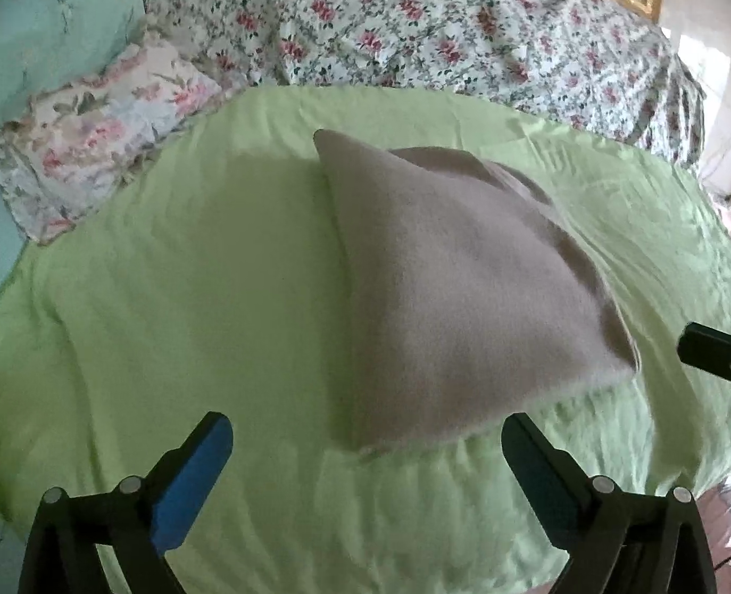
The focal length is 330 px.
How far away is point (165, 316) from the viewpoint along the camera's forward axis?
0.238m

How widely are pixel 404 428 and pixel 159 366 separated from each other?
181 millimetres

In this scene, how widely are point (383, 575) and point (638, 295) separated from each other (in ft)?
1.258

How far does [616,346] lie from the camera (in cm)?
20.8

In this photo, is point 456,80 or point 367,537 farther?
point 456,80

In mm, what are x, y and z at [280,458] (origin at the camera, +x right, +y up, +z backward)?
(-52, -97, -179)

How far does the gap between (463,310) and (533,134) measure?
0.505 meters

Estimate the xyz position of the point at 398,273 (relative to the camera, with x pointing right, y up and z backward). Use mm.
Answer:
(19, 14, -197)

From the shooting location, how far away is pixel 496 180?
0.298 m

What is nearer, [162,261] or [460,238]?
[460,238]

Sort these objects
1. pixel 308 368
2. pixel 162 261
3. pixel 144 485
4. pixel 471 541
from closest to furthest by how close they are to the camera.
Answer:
pixel 144 485 → pixel 471 541 → pixel 308 368 → pixel 162 261

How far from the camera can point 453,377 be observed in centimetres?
17.8

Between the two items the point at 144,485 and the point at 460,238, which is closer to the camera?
the point at 144,485

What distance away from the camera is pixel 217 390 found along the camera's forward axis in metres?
0.203

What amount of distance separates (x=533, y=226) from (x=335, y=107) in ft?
1.259

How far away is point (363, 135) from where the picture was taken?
0.431 metres

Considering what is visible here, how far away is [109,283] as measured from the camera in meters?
0.255

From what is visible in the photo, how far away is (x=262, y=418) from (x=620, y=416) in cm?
28.2

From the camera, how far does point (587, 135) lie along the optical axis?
55.6 centimetres

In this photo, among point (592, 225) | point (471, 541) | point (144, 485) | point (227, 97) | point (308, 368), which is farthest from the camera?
point (227, 97)

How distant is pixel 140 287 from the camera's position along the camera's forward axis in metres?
0.255

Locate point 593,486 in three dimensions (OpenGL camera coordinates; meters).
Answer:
(0.059, -0.048, -0.059)

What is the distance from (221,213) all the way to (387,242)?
0.210 metres
